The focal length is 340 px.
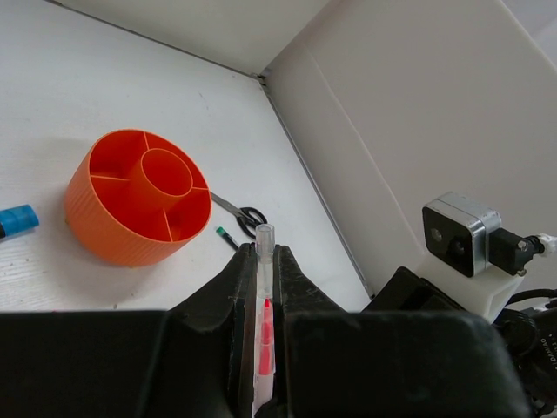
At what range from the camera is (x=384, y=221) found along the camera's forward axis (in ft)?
2.776

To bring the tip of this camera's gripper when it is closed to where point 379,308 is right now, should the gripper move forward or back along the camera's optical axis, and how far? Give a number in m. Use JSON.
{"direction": "forward", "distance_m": 0.062}

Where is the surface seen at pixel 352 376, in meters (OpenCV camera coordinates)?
(0.006, 0.014, 0.030)

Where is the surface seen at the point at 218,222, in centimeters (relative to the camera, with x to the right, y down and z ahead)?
(-10.3, 1.4, 56.0)

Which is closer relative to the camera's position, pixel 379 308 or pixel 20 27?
pixel 379 308

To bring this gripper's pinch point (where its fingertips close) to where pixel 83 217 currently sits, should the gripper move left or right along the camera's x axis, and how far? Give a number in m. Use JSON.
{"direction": "left", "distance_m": 0.192}

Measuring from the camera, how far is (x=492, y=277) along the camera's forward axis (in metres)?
0.199

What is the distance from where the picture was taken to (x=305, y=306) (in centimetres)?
8.0

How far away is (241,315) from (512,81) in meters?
0.805

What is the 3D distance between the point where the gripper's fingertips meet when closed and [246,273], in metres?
0.044

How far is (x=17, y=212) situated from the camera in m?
0.337

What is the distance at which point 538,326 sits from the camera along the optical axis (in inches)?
8.99

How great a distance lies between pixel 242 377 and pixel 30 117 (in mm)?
477

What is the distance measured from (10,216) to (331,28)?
0.828 m

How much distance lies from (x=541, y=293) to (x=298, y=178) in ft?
1.732

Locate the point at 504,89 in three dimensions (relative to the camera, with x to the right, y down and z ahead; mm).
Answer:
(448, -250, 675)

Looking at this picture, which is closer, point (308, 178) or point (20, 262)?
point (20, 262)

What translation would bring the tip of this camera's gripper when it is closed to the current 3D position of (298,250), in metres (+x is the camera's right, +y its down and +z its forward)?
(0.042, 0.057, 0.537)

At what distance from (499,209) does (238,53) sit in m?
0.698

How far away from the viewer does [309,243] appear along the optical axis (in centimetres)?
73.0

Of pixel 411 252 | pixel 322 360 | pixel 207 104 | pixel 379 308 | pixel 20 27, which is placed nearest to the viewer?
pixel 322 360

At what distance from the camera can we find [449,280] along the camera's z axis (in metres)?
0.212

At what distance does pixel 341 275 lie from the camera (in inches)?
29.84

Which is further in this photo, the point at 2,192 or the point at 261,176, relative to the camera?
the point at 261,176

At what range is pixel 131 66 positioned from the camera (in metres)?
0.593

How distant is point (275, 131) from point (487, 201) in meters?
0.510

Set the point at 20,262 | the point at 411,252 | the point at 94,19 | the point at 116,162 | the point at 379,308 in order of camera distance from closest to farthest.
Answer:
the point at 379,308
the point at 20,262
the point at 116,162
the point at 94,19
the point at 411,252
